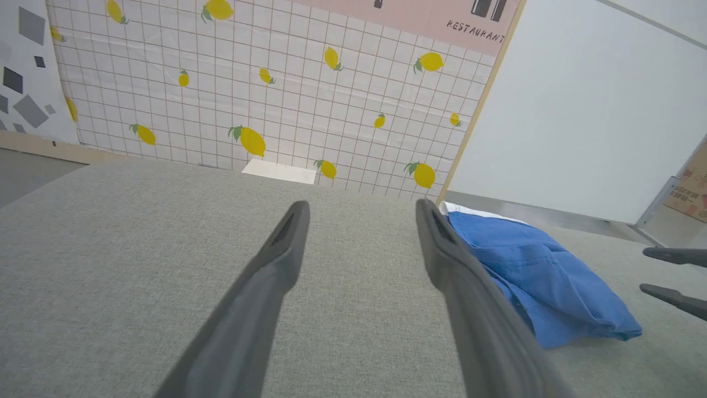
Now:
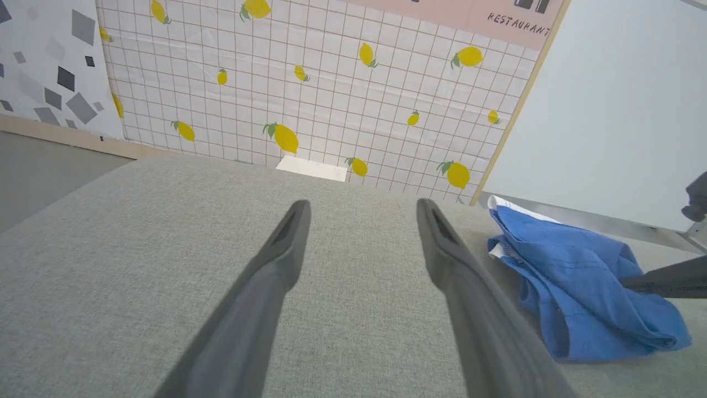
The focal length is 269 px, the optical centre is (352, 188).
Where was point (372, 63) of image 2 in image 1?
[337, 66]
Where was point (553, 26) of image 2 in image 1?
[507, 33]
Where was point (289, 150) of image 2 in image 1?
[256, 153]
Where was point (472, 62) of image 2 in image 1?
[433, 67]
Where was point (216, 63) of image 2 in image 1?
[177, 64]
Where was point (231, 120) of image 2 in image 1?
[194, 123]
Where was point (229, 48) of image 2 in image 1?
[191, 50]
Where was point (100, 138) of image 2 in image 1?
[53, 143]
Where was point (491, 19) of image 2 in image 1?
[450, 26]
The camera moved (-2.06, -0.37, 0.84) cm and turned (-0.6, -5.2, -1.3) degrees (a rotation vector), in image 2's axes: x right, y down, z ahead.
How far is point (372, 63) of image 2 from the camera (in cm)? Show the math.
Match in image 1: (337, 66)
Lens distortion: small
With the camera's turn undone = (337, 66) rotated by (0.6, 5.2, 1.3) degrees = (364, 63)
Shift in x = 364 − 372 = -8 px, too small to triangulate
Estimated depth ≈ 75.6 cm
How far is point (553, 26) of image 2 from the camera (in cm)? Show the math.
Match in image 1: (507, 33)
Lens distortion: too large to triangulate
Estimated depth ≈ 68.2 cm
